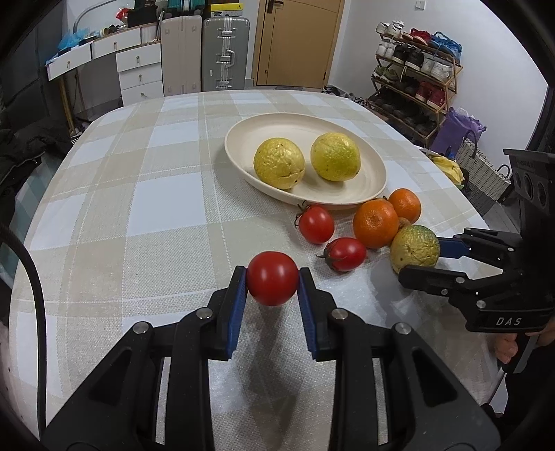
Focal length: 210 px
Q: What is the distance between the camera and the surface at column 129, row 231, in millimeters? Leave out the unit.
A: 208
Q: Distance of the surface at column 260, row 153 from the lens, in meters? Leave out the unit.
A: 0.248
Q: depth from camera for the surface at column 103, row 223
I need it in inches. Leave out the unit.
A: 8.1
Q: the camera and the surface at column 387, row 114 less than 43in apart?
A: no
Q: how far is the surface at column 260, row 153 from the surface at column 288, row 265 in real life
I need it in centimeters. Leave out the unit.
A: 16.9
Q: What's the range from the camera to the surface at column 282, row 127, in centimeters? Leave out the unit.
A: 39.0
